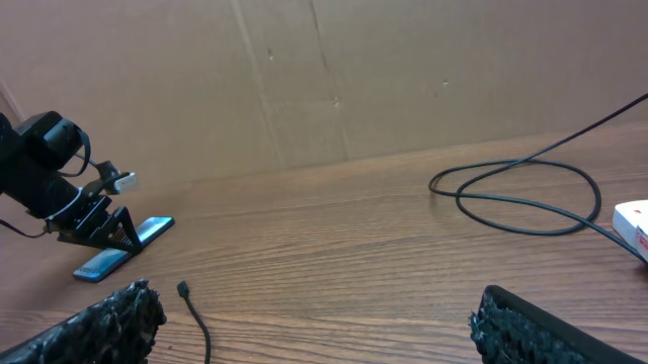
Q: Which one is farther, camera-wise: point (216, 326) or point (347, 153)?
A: point (347, 153)
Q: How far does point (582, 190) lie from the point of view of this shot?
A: about 15.3 inches
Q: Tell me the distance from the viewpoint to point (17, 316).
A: about 18.2 inches
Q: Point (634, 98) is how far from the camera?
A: about 19.2 inches
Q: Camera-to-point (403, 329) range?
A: about 11.4 inches
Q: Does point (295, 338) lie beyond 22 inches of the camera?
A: no
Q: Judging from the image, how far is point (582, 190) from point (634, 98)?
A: about 9.0 inches
